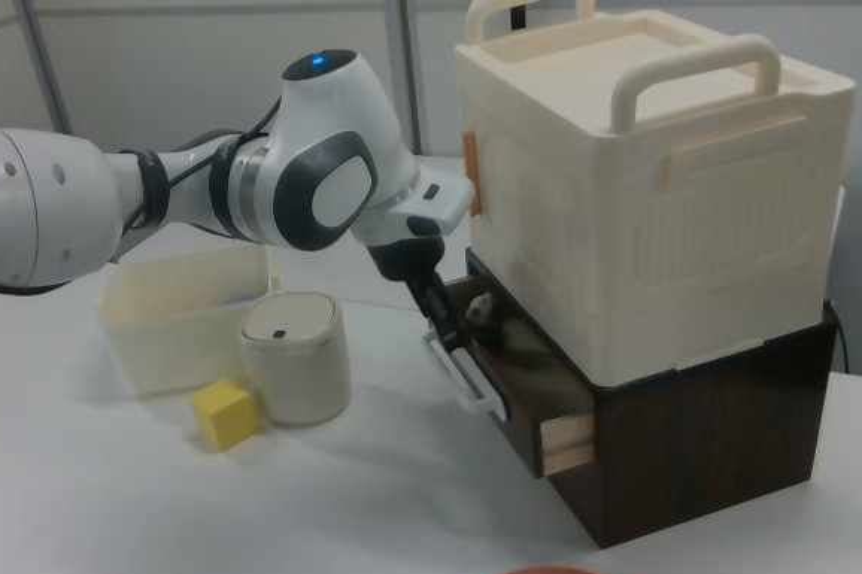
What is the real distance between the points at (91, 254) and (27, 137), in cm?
8.5
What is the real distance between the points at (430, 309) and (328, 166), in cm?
25.4
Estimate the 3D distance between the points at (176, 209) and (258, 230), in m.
0.082
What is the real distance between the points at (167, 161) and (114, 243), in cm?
17.3
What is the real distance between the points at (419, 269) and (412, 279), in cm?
1.4
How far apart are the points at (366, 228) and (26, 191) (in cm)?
35.3
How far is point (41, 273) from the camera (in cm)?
60.4
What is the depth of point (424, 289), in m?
0.916
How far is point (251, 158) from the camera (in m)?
0.774
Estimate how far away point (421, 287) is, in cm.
91.2
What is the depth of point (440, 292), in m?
0.919
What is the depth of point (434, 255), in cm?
90.1
